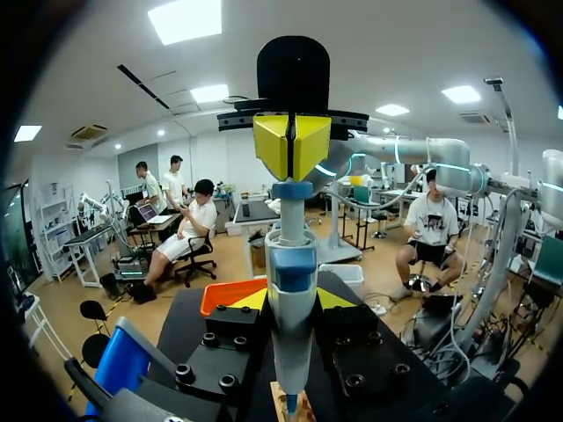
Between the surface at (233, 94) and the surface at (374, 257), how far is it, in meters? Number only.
3.44

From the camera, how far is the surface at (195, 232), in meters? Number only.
1.96

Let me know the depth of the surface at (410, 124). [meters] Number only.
4.06

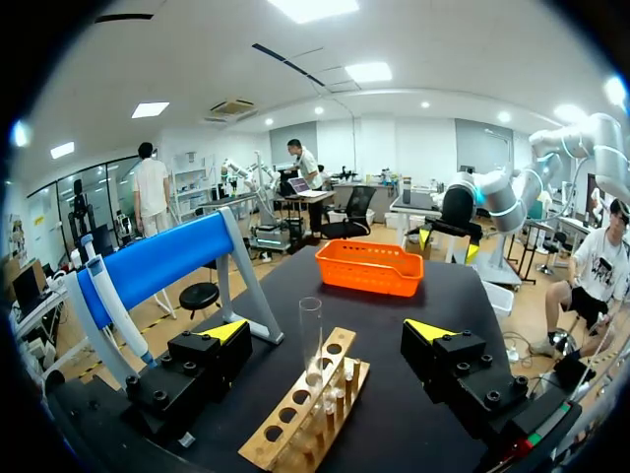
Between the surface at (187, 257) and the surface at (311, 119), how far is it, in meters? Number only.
5.72

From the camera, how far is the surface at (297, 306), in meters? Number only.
0.50

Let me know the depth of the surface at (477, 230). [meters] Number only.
0.35

